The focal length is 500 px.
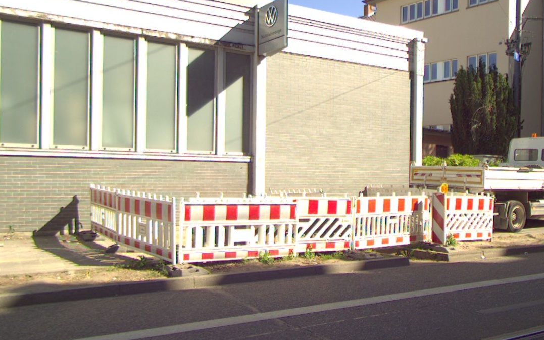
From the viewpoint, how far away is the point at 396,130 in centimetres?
1593

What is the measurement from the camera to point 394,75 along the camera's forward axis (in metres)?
15.9

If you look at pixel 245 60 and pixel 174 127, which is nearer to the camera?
pixel 174 127

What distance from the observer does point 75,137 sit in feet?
36.7

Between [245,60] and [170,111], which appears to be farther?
[245,60]

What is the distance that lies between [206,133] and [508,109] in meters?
13.3

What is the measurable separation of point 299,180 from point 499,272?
23.3 feet

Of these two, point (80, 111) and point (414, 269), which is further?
point (80, 111)

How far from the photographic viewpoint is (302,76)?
14.1 m

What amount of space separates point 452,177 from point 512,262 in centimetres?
468

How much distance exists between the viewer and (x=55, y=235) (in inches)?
407

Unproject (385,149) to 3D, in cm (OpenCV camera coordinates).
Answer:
(359, -62, 1568)

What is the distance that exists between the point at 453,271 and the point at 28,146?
28.7 feet

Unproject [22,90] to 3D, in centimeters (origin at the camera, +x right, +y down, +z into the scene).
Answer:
(-533, -163, 1066)

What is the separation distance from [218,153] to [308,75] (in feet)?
11.7

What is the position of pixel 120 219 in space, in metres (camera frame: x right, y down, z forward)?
(-2.74, 0.86, 8.99)

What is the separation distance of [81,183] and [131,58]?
3.02 m

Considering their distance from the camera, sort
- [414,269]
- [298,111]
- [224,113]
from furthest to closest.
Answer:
[298,111] → [224,113] → [414,269]

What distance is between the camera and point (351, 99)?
15.0 m

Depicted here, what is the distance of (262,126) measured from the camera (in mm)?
13457

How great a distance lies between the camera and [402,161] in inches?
633

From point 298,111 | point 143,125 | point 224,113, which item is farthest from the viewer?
point 298,111

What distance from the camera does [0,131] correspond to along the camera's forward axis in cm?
1046
